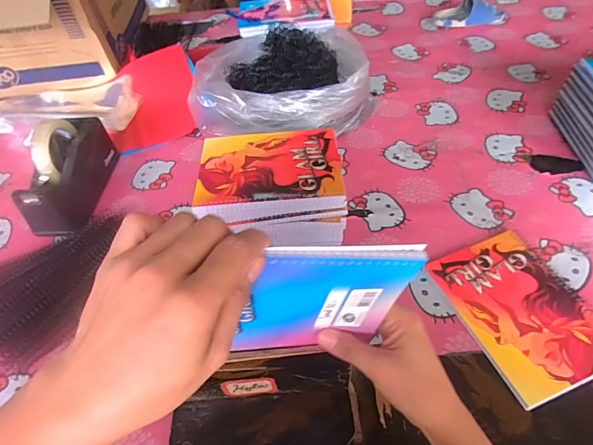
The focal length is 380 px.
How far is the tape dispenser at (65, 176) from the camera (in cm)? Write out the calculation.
Endpoints: (65, 119), (65, 235)
Real size ≈ 19.1 cm
Size in the image = 235 − 119 = 116 px
Depth = focal length × real size / size in the image = 380 × 19.1 / 116 = 62.6 cm
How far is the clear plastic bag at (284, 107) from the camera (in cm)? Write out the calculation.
Endpoints: (188, 96), (369, 79)
Real size ≈ 34.2 cm
Size in the image = √((369 − 188)² + (96 − 79)²) = 182 px
Depth = focal length × real size / size in the image = 380 × 34.2 / 182 = 71.4 cm
